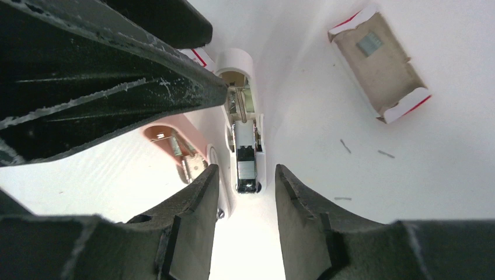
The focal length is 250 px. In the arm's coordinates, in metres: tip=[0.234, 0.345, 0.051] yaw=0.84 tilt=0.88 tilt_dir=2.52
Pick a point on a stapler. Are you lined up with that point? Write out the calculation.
Stapler: at (246, 146)
Where the gripper would land if it went straight down: (252, 163)
Gap right in the picture ≈ -0.004 m
Gap up in the picture ≈ 0.012 m
Picture right, in the arm's axes = (cos(yaw), sin(yaw)) = (cos(0.84), sin(0.84)) = (0.667, 0.745)
Picture up, in the arm's axes = (-sin(yaw), cos(yaw)) = (-0.745, 0.667)
Move = gap right × picture right + gap up × picture up = -0.004 × (0.667, 0.745) + 0.012 × (-0.745, 0.667) = (-0.012, 0.005) m
Target = tip + move = (0.234, 0.345) + (-0.012, 0.005) = (0.222, 0.350) m
Distance to move = √((-0.012)² + 0.005²) = 0.013 m
Lined up (within 0.02 m)? 0.013 < 0.02, so yes
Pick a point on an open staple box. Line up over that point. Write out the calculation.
Open staple box: at (379, 67)
Where the gripper would land if it went straight down: (252, 163)
Gap right in the picture ≈ 0.093 m
Gap up in the picture ≈ 0.070 m
Picture right, in the arm's axes = (cos(yaw), sin(yaw)) = (cos(0.84), sin(0.84)) = (0.667, 0.745)
Picture up, in the arm's axes = (-sin(yaw), cos(yaw)) = (-0.745, 0.667)
Move = gap right × picture right + gap up × picture up = 0.093 × (0.667, 0.745) + 0.070 × (-0.745, 0.667) = (0.010, 0.116) m
Target = tip + move = (0.234, 0.345) + (0.010, 0.116) = (0.244, 0.461) m
Distance to move = √(0.010² + 0.116²) = 0.116 m
Lined up to begin with (within 0.02 m)? 0.116 ≥ 0.02, so no
